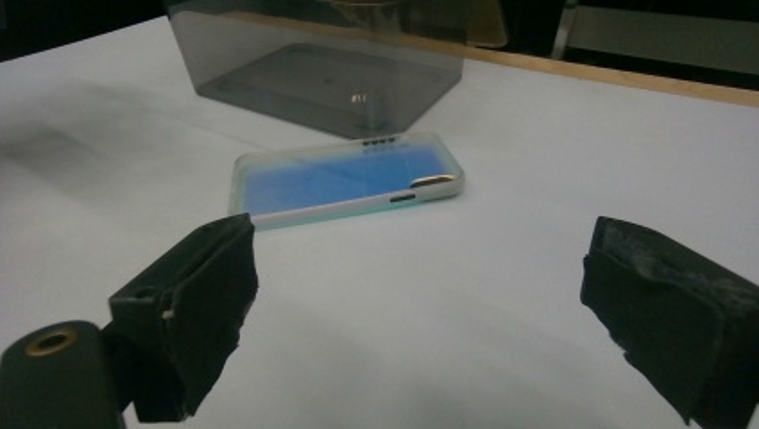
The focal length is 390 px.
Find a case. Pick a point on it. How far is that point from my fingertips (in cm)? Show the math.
Where the fingertips would meet: pixel (409, 236), depth ≈ 11.2 cm
Case: pixel (346, 181), depth ≈ 26.3 cm
Ahead = object depth - fingertip depth = 26.3 - 11.2 = 15.1 cm
Right of the fingertips ≈ -3.1 cm
Down from the fingertips ≈ -2.8 cm
Total distance = sqrt(ahead^2 + right^2 + down^2) = sqrt(15.1^2 + (-3.1)^2 + (-2.8)^2) = 15.7 cm
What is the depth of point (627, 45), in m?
1.439
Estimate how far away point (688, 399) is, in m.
0.065
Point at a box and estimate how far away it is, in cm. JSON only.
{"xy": [323, 61], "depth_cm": 26.9}
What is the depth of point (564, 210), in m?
0.234
